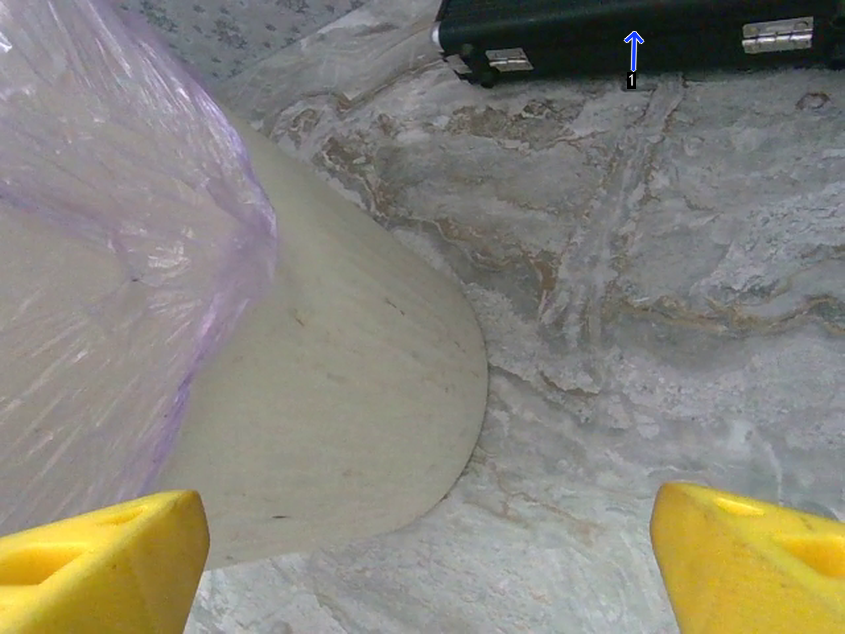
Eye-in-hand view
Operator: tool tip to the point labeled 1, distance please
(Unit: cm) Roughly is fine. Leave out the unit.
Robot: 33
